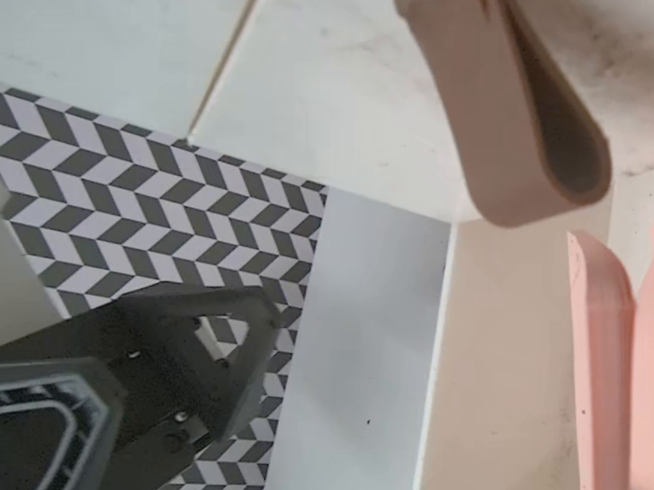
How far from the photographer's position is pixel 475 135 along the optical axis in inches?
2.86

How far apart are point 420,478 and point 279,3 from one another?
0.466 feet

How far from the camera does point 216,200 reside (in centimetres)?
66.6

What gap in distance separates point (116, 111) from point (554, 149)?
11.7 centimetres

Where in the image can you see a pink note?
(603,400)

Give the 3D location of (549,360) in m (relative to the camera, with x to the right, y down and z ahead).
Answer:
(0.078, 0.038, 0.204)

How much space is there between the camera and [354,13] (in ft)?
0.310

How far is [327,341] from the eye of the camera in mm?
550

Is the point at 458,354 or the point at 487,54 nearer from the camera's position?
the point at 487,54

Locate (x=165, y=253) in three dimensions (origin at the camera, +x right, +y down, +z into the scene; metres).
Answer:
(-0.136, 0.011, 0.663)

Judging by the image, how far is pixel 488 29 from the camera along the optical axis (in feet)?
0.224

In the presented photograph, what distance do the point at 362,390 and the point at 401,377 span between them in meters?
0.066

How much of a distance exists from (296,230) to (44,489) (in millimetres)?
490

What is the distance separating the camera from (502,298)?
0.201 meters

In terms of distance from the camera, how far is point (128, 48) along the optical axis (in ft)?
0.418

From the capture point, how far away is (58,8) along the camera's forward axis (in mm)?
119

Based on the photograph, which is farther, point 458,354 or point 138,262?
point 138,262

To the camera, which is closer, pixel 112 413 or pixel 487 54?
pixel 487 54
